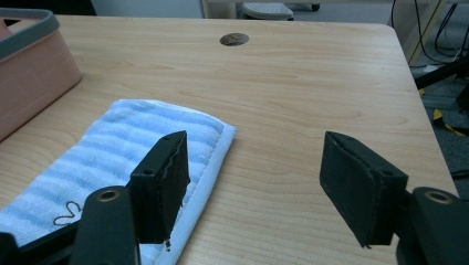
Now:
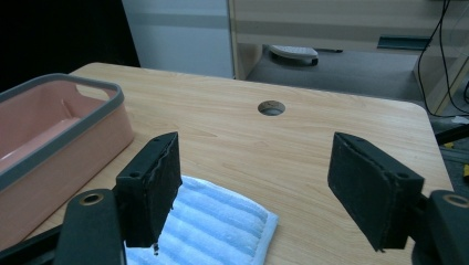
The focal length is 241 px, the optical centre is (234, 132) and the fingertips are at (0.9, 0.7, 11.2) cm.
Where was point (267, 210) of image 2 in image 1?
[223, 122]
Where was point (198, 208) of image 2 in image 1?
[148, 128]
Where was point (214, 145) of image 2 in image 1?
[171, 76]
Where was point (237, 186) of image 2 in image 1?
[193, 106]
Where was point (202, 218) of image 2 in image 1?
[153, 137]
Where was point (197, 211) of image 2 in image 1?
[146, 131]
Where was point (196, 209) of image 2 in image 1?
[145, 129]
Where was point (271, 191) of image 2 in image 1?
[231, 110]
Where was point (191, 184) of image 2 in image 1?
[140, 105]
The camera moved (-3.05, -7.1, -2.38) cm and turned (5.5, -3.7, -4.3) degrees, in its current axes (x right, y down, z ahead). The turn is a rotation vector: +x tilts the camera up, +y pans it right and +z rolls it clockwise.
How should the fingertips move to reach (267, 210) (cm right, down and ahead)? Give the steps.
In image 1: (223, 122)
Lens distortion: small
With the camera's turn undone = (223, 122) rotated by (-5.5, 3.7, 4.3) degrees = (238, 145)
Shift in y = 145 − 210 = -65 px
Pixels from centre = 145 − 132 = 13 px
Depth = (focal length × move down − pixels from centre × move ahead) ÷ shift = (241 × (-7.1) − 13 × (-2.38)) ÷ (-65) = (-1711.1 − (-30.94)) ÷ (-65) = -1680.16 ÷ (-65) = 25.8 cm
Right of the camera = (x − centre x) × depth ÷ focal length = (267 − 234) × 25.8 ÷ 241 = 3.5 cm
Down from the camera = (y − centre y) × depth ÷ focal length = (210 − 132) × 25.8 ÷ 241 = 8.4 cm
Offset = (right, down, depth) − fingertips = (3.5, 8.4, 25.8) − (0.9, 0.7, 11.2) = (2.6, 7.7, 14.6) cm
Between the fingers? no
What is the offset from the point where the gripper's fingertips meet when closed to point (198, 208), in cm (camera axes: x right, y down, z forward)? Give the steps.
In image 1: (148, 128)
Lens distortion: small
With the camera's turn undone = (148, 128) rotated by (-5.5, 3.7, 4.3) degrees = (165, 145)
Shift in y = 145 − 208 = -63 px
Pixels from centre = 145 − 132 = 13 px
Depth = (focal length × move down − pixels from centre × move ahead) ÷ shift = (241 × (-7.1) − 13 × (-2.38)) ÷ (-63) = (-1711.1 − (-30.94)) ÷ (-63) = -1680.16 ÷ (-63) = 26.7 cm
Right of the camera = (x − centre x) × depth ÷ focal length = (198 − 234) × 26.7 ÷ 241 = -4.0 cm
Down from the camera = (y − centre y) × depth ÷ focal length = (208 − 132) × 26.7 ÷ 241 = 8.4 cm
Offset = (right, down, depth) − fingertips = (-4.0, 8.4, 26.7) − (0.9, 0.7, 11.2) = (-4.9, 7.7, 15.5) cm
Between the fingers? no
